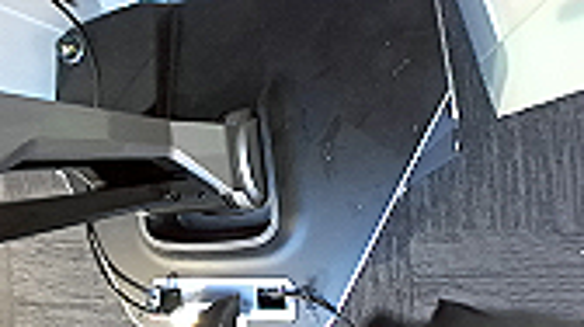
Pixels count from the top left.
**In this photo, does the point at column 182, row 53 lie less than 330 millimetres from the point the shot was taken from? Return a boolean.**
false

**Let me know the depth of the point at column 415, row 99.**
373 millimetres

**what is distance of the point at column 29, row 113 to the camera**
159 millimetres

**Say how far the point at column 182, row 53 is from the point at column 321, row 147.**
312 millimetres

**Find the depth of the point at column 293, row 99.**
422 millimetres

